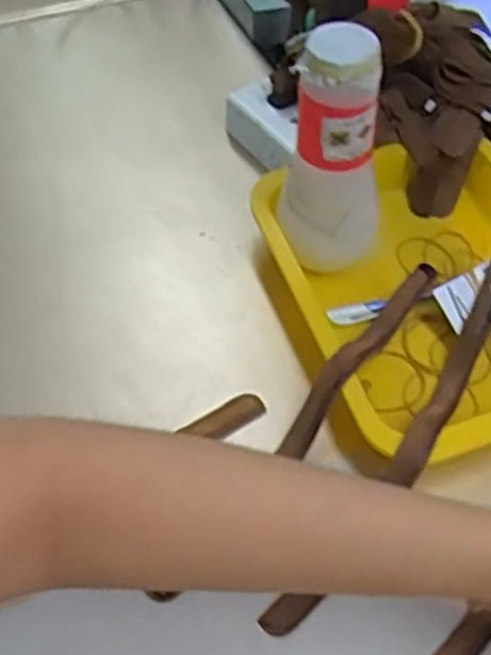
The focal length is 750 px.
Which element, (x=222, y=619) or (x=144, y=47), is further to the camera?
(x=144, y=47)

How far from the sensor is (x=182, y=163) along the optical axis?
0.635 metres

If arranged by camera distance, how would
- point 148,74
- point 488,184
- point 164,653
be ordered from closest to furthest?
1. point 164,653
2. point 488,184
3. point 148,74

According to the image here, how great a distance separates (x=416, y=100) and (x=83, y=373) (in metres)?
0.330

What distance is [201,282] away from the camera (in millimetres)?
552

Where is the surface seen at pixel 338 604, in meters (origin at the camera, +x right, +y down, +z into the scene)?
(0.051, 0.151, 0.406)

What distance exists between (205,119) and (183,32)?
0.133 metres

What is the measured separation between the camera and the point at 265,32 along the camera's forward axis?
0.715 m

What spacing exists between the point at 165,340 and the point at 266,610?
0.641ft

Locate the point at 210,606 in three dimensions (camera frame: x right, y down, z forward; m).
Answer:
(-0.019, 0.151, 0.405)

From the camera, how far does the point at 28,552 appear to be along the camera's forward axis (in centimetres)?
27.6

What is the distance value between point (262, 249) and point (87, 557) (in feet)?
1.048

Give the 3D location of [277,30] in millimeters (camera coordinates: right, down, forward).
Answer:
(30, -274, 700)

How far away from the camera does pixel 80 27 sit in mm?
741

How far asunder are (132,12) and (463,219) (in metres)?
0.403

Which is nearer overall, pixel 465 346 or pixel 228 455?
pixel 228 455

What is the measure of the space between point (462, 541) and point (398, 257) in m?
0.293

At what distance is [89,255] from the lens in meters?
0.571

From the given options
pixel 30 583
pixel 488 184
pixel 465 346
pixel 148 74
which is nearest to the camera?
pixel 30 583

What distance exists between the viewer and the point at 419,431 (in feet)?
1.416

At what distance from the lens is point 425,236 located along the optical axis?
1.879 ft

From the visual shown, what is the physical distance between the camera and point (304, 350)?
0.514 metres

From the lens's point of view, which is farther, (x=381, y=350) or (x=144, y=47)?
(x=144, y=47)
